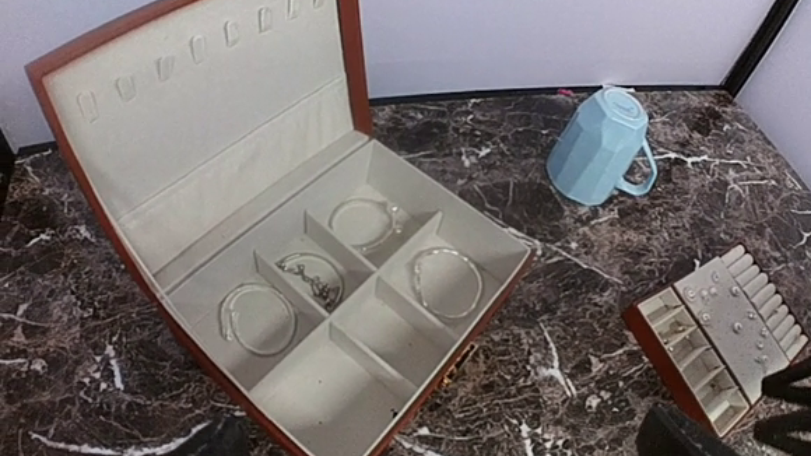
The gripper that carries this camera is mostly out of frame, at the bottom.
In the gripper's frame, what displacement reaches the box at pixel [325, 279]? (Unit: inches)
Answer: Using the gripper's own axes, the move from the fingertips to the box at pixel [325, 279] is 3.7 in to the left, 5.2 in down and 10.0 in forward.
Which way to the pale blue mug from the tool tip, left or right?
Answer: Going by the photo, right.
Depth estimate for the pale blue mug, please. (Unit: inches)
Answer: About 18.2 in from the camera.
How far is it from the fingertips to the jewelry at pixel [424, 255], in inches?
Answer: Something like 12.5 in.
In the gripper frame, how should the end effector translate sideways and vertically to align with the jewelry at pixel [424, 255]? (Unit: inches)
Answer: It's 0.5 in to the left and 5.1 in down in the gripper's frame.
